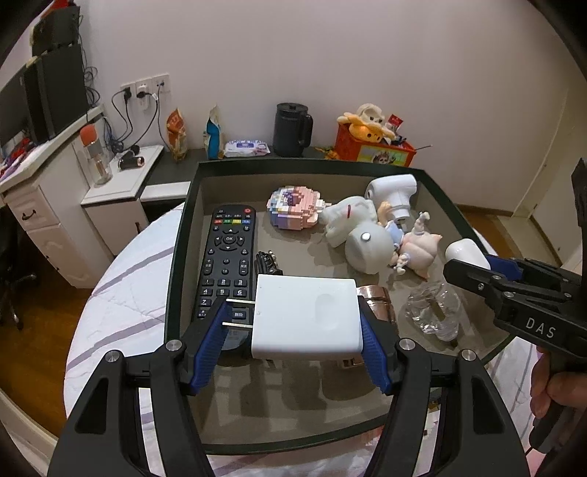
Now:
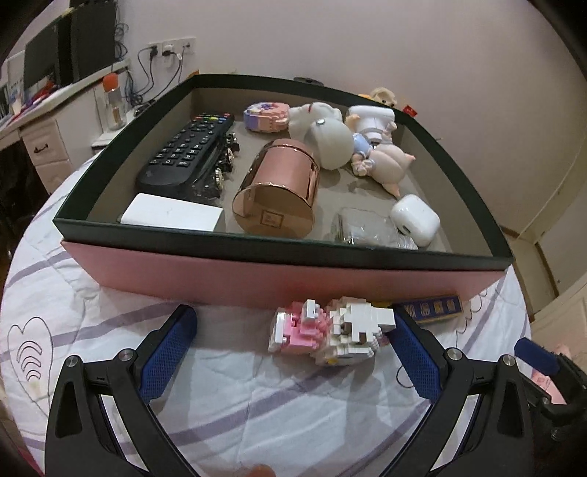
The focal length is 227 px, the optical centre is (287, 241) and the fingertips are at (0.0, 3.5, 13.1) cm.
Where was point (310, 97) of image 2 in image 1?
[331, 174]
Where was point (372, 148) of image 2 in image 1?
[402, 234]
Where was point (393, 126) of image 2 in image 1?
[413, 193]
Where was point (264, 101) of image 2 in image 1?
[284, 187]
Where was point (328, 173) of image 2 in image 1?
[371, 275]
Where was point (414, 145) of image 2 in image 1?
[427, 199]
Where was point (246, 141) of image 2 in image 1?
[278, 246]
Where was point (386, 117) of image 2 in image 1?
[408, 189]
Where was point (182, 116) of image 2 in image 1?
[200, 220]
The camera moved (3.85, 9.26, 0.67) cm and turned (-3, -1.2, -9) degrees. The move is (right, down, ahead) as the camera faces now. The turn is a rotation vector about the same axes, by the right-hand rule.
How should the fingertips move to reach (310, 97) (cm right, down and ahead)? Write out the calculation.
Same point in image 1: (331, 174)
Lens distortion: too large to triangulate
Estimated depth ≈ 22.8 cm
Right of the camera ≈ 2.7 cm
Down from the camera ≈ -17.0 cm
Offset = (right, down, depth) - fingertips = (2.7, -17.0, 22.8) - (0.0, 3.5, 13.1) = (2.7, -20.5, 9.7) cm
Between the fingers? no
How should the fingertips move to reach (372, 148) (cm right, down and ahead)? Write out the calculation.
Same point in image 1: (402, 234)
Lens distortion: too large to triangulate
Estimated depth ≈ 19.0 cm
Right of the camera ≈ 7.9 cm
Down from the camera ≈ -8.7 cm
Offset = (right, down, depth) - fingertips = (7.9, -8.7, 19.0) - (0.0, 3.5, 13.1) = (7.9, -12.2, 5.9) cm
Between the fingers? no
